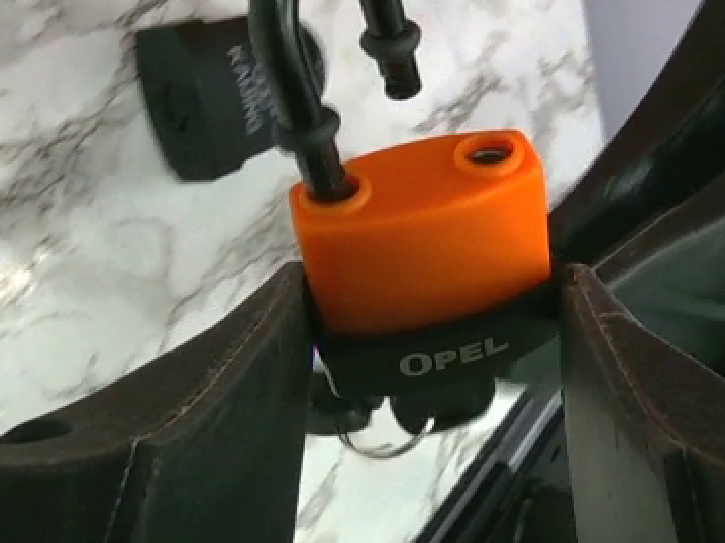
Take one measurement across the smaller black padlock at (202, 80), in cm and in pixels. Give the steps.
Actual span ~ 5.4 cm
Edges: (186, 22), (227, 172)
Span in pixels = sqrt((227 - 186)**2 + (172 - 22)**2) = 156 px
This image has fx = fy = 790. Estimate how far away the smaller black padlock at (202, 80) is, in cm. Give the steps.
Depth = focal length * actual span / span in pixels = 790 * 5.4 / 156 = 27.3 cm
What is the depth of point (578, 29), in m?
0.620
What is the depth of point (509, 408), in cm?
52.9
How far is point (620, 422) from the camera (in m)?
0.084
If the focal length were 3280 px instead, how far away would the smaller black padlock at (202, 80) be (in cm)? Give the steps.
Depth = focal length * actual span / span in pixels = 3280 * 5.4 / 156 = 113.5 cm
